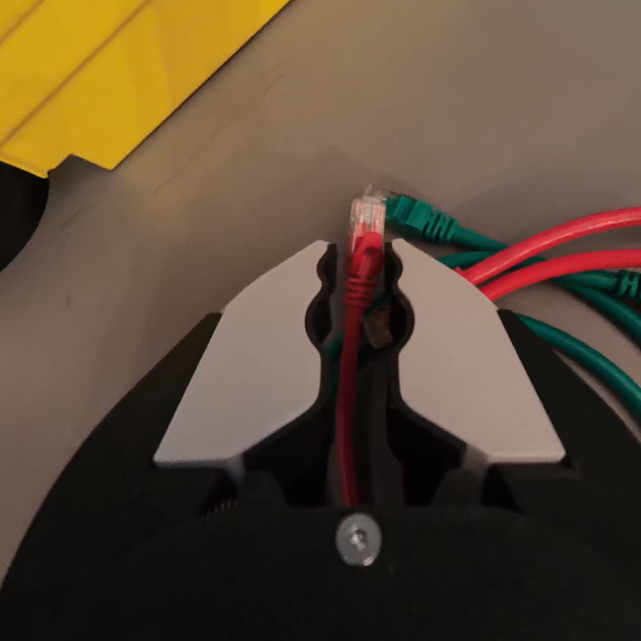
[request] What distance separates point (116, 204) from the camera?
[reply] 232 millimeters
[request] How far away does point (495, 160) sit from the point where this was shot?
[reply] 144 millimeters
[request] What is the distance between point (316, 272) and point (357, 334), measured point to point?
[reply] 39 millimeters
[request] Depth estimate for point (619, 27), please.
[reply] 129 millimeters
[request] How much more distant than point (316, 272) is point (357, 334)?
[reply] 31 millimeters
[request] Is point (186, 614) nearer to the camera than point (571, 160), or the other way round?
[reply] Point (186, 614)
